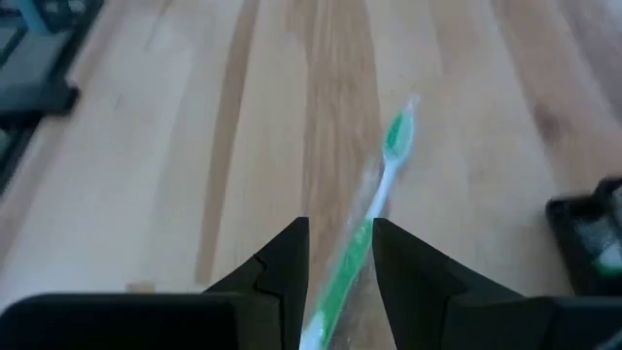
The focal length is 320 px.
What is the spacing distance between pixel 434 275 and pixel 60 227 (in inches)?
7.96

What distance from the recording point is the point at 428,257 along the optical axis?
7.3 centimetres

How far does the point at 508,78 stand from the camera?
0.635 feet

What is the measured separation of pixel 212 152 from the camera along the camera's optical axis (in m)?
0.190

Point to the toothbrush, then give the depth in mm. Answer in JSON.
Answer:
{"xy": [381, 185], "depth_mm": 169}

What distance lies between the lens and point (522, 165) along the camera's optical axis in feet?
0.545

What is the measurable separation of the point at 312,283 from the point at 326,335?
0.023 metres

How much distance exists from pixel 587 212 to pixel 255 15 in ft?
0.801

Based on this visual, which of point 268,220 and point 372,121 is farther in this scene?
point 372,121

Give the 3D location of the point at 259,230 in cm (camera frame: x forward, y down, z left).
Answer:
(16.4, 2.9, 2.7)

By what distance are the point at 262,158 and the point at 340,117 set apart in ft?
0.176

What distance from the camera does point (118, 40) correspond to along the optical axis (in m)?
0.249

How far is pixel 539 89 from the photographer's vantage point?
0.614 ft

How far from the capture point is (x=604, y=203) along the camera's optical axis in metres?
0.123

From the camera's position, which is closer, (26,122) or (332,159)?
(332,159)

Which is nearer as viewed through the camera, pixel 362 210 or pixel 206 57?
pixel 362 210

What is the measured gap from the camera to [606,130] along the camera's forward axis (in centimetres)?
17.0

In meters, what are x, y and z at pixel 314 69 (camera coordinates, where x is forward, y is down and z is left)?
(0.213, -0.072, -0.002)
